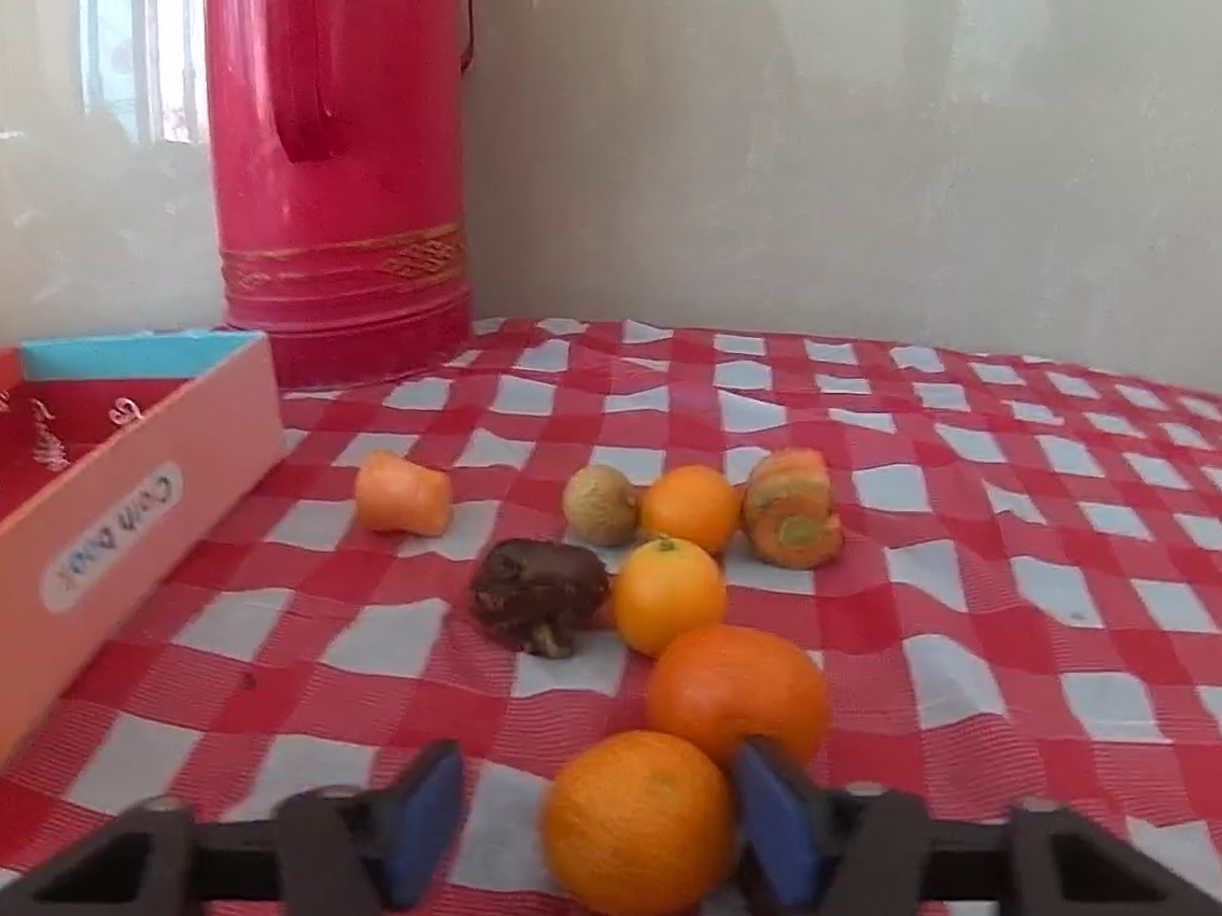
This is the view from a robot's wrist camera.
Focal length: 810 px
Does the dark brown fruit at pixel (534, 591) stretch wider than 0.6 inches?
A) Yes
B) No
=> A) Yes
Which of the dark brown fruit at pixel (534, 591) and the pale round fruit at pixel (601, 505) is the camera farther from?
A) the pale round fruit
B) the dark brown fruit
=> A) the pale round fruit
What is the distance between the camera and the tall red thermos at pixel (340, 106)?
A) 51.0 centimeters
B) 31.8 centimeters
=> B) 31.8 centimeters
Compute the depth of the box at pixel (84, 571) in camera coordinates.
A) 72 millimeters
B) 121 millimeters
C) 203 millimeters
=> C) 203 millimeters
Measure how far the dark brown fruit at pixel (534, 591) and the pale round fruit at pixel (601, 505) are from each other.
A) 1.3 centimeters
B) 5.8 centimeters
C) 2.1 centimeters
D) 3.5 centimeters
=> B) 5.8 centimeters
